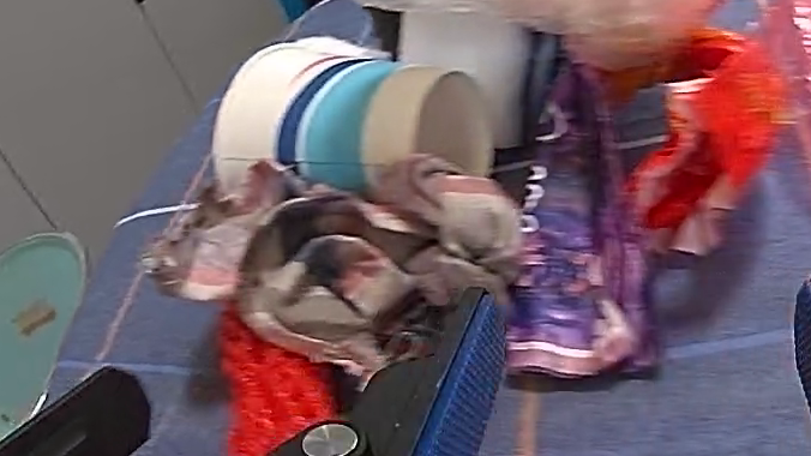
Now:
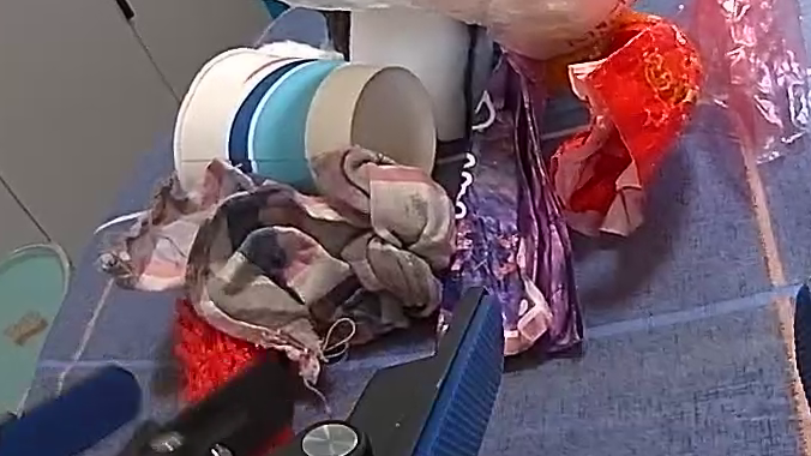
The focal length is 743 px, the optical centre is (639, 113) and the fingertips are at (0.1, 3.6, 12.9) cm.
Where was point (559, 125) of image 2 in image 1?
[623, 138]
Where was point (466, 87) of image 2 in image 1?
[524, 94]
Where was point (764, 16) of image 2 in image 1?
out of view
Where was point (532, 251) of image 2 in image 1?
[608, 269]
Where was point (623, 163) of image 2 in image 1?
[704, 182]
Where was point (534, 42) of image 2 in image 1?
[613, 54]
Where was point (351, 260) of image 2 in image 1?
[416, 273]
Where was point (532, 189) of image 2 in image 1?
[608, 205]
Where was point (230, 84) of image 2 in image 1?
[278, 81]
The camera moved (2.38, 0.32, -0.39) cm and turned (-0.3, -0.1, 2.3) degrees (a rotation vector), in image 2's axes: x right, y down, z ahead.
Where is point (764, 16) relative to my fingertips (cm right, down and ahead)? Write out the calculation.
In image 1: out of view, so can't triangulate
Depth: about 22.7 cm
Right of the camera = (x - centre x) * depth / focal length = (764 - 639) * 22.7 / 743 = 3.8 cm
Down from the camera = (y - centre y) * depth / focal length = (16 - 113) * 22.7 / 743 = -3.0 cm
From the fingertips = (right, down, depth) - fingertips = (3.8, -3.0, 22.7) - (0.1, 3.6, 12.9) = (3.7, -6.6, 9.8) cm
Would the fingertips close on that exact spot? no
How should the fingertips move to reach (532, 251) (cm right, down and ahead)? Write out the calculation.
In image 1: (608, 269)
Lens distortion: small
With the camera's turn undone = (608, 269) rotated by (0.3, 0.1, -2.3) degrees = (616, 266)
Parallax in x = 616 - 532 = 84 px
Pixels from centre = 616 - 639 = -23 px
Depth = (focal length * move right - pixels from centre * move ahead) / parallax = (743 * 2.38 - (-23) * (-0.39)) / 84 = (1768.34 - 8.97) / 84 = 1759.37 / 84 = 20.9 cm
Right of the camera = (x - centre x) * depth / focal length = (532 - 639) * 20.9 / 743 = -3.0 cm
Down from the camera = (y - centre y) * depth / focal length = (251 - 113) * 20.9 / 743 = 3.9 cm
From the fingertips = (right, down, depth) - fingertips = (-3.0, 3.9, 20.9) - (0.1, 3.6, 12.9) = (-3.1, 0.3, 8.0) cm
Would the fingertips close on that exact spot? no
